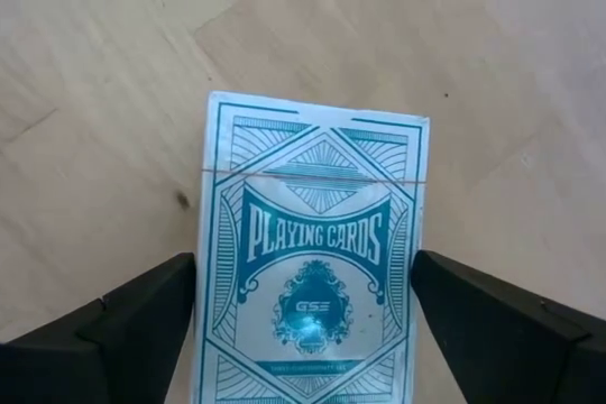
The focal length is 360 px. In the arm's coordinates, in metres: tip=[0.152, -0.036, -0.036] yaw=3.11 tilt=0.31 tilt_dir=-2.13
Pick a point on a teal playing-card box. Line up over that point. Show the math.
Teal playing-card box: pixel (309, 242)
Spot straight below the gripper: (303, 265)
Gap right in the picture ≈ 0.000 m
Gap up in the picture ≈ 0.008 m
Picture right, in the arm's axes = (cos(yaw), sin(yaw)) = (cos(3.11), sin(3.11)) = (-1.000, 0.032)
Picture up, in the arm's axes = (-sin(yaw), cos(yaw)) = (-0.032, -1.000)
Move = gap right × picture right + gap up × picture up = 0.000 × (-1.000, 0.032) + 0.008 × (-0.032, -1.000) = (0.000, -0.008) m
New position = tip + move = (0.152, -0.036) + (0.000, -0.008) = (0.152, -0.044) m
Length of the move = √(0.000² + (-0.008)²) = 0.008 m
Already lined up (within 0.02 m)? 0.008 < 0.02, so yes
